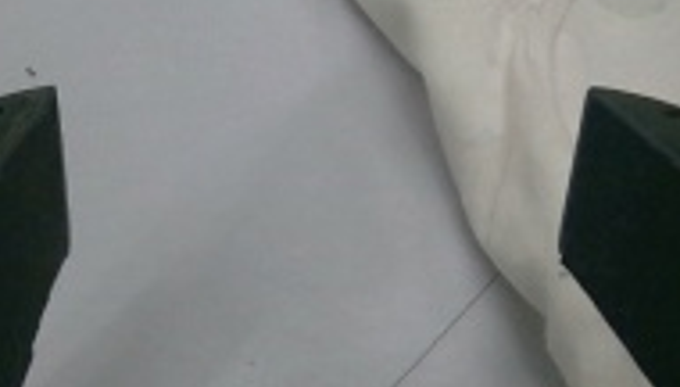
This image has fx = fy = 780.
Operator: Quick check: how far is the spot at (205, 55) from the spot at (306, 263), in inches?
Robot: Around 2.0 in.
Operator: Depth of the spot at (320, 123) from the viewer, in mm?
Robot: About 167 mm from the camera.
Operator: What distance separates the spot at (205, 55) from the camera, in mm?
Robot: It's roughly 168 mm from the lens.
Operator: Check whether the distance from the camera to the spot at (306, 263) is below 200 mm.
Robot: Yes
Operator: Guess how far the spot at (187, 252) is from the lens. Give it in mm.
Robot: Close to 149 mm.
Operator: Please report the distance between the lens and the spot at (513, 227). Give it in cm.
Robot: Roughly 16.0 cm from the viewpoint.
